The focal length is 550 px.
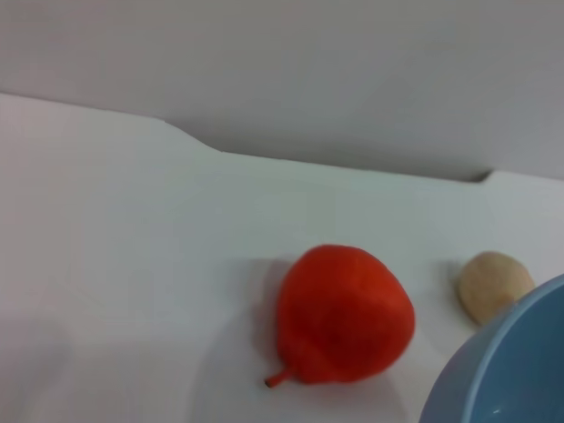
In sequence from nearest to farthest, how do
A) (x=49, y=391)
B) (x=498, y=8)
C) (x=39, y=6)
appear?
(x=49, y=391) < (x=39, y=6) < (x=498, y=8)

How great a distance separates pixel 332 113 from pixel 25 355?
0.290 m

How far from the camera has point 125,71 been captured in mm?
363

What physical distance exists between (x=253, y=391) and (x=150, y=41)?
8.68 inches

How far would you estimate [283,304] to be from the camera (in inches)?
12.88

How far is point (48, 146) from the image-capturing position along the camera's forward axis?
33.7 cm

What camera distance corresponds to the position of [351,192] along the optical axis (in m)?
0.462

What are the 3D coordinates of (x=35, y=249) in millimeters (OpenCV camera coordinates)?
(-130, 20, 293)

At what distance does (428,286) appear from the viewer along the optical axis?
1.445ft

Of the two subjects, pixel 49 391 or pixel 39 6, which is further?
pixel 39 6

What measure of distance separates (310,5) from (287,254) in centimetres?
16.3

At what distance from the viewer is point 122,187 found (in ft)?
1.132

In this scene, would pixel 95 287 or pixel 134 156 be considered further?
pixel 134 156

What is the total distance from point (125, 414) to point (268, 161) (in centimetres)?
22.4

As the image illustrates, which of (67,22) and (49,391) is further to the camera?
(67,22)

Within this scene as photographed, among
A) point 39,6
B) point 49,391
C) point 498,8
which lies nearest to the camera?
point 49,391

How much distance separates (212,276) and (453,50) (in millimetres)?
247

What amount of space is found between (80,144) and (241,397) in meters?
0.184

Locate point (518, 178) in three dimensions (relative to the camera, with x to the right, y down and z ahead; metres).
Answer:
(0.265, -0.037, 0.629)

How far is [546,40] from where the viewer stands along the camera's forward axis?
43.3cm

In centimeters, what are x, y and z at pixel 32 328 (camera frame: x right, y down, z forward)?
(-12.1, 5.7, 26.9)

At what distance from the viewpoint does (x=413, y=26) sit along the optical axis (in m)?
0.387

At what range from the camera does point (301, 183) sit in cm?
43.6
